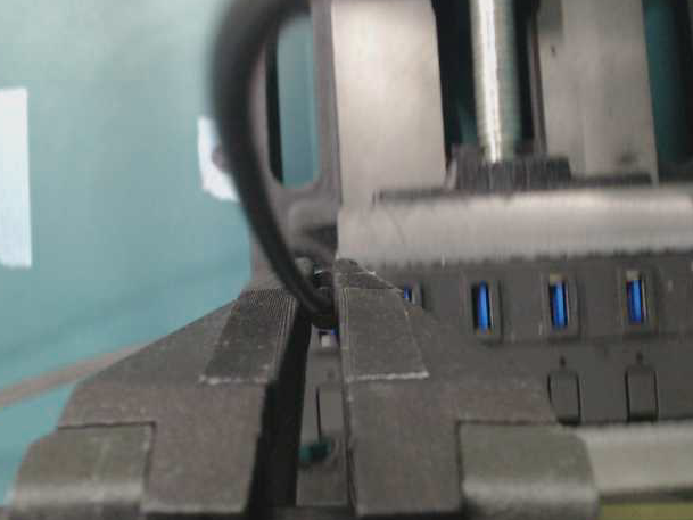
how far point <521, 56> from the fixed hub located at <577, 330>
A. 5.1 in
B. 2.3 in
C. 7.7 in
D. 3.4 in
D
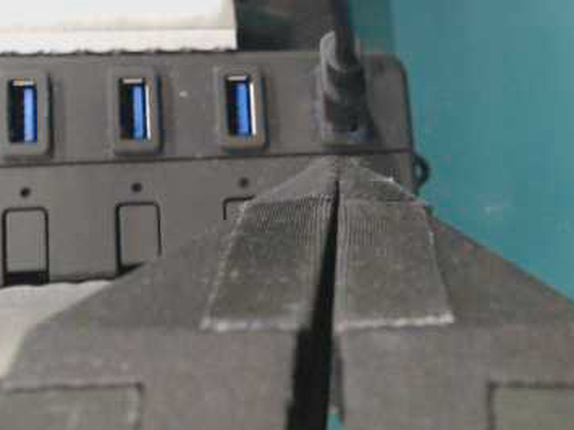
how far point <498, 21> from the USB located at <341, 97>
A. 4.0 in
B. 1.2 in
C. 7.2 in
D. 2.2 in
A
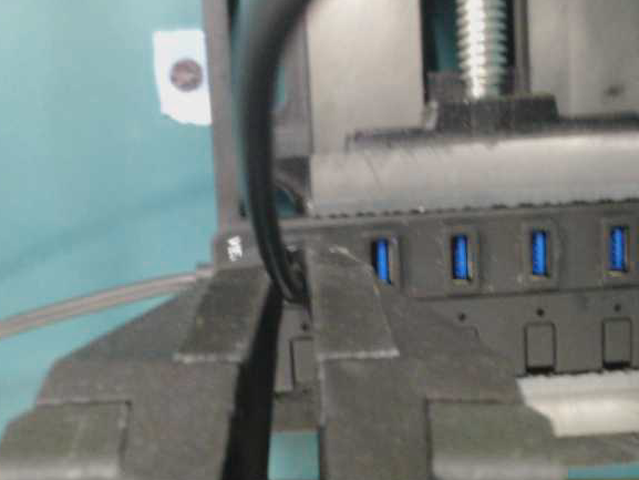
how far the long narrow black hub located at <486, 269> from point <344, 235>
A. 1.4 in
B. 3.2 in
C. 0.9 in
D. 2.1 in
A
